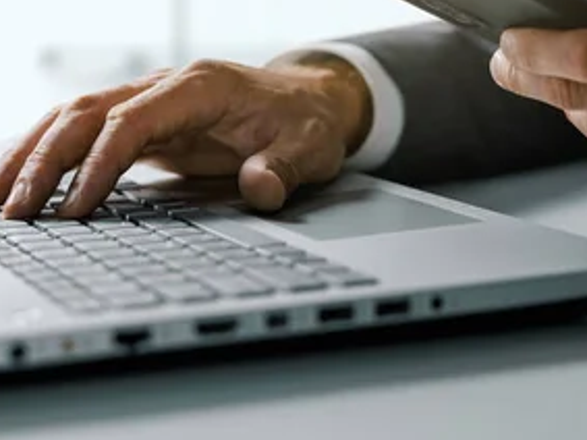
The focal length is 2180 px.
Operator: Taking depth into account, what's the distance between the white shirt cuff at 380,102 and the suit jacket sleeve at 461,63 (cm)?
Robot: Just about 8.8 cm.
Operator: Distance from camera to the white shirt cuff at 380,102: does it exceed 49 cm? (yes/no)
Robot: Yes.
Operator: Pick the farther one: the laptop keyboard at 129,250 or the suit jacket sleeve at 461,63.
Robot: The suit jacket sleeve is deeper.
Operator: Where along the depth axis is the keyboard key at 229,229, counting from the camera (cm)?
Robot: It's 87.2 cm away.
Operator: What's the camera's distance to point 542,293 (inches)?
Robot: 30.7 in from the camera.
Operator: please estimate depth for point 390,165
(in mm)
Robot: The camera is 1112 mm from point 390,165.
